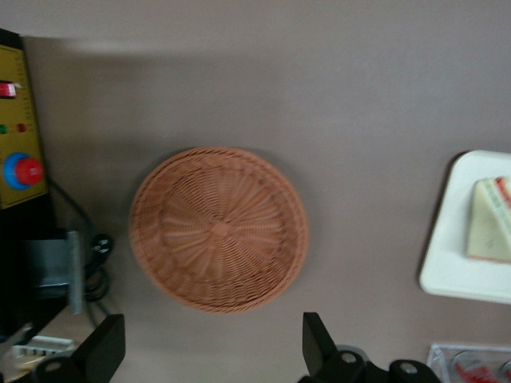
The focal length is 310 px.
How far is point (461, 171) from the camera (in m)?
0.514
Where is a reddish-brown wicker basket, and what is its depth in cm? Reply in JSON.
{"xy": [220, 228], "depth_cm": 53.8}
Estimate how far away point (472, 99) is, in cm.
48.6
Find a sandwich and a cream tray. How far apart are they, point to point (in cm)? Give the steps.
Sandwich: at (491, 232), depth ≈ 51.7 cm
Cream tray: at (455, 256), depth ≈ 55.5 cm
Difference across the image ≈ 6.0 cm
Depth difference = 55.5 − 51.7 = 3.8 cm
Straight-line distance = √(difference across the image² + depth difference²) = √(6.0² + 3.8²) = 7.1 cm
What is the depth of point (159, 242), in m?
0.549
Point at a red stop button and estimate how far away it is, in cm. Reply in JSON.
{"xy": [19, 167], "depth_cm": 46.2}
